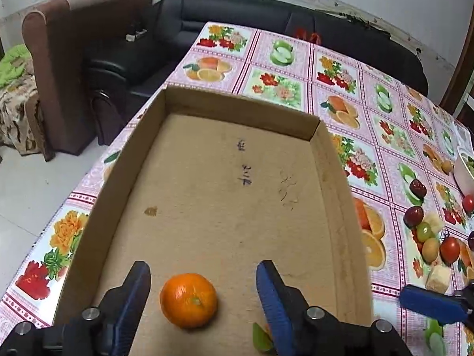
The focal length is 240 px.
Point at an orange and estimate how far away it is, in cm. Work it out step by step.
Location: (187, 298)
Opposite edges: (160, 307), (216, 294)
Apparent size = √((216 − 160)² + (307 − 294)²) = 57 px
True size ≈ 3.5 cm
Depth = focal length × true size / apparent size = 240 × 3.5 / 57 = 14.7 cm
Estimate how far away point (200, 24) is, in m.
1.194
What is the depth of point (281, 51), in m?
0.408
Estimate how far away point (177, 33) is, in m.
1.226
